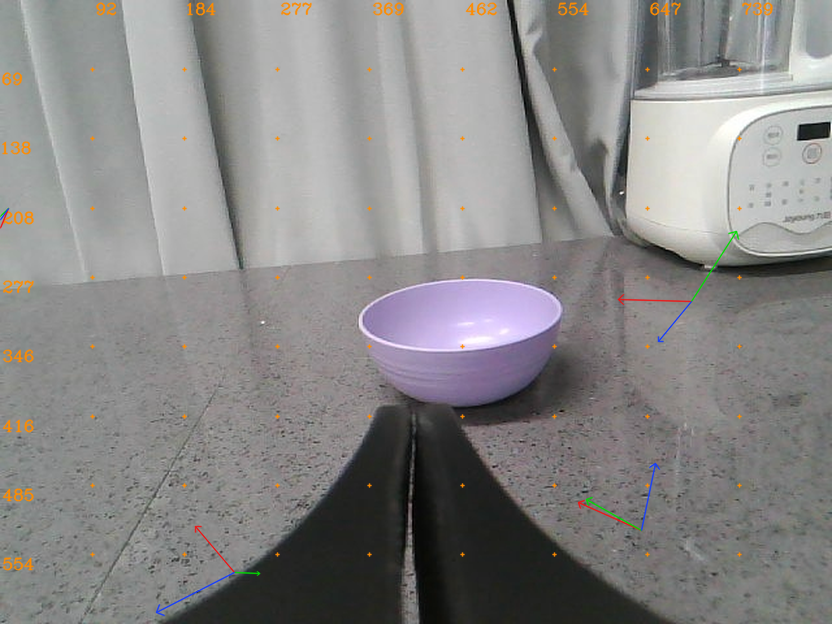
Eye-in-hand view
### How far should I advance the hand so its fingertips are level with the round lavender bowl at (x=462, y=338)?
I'd say 0.336 meters.

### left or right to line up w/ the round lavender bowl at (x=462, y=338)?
It's right for the round lavender bowl at (x=462, y=338).

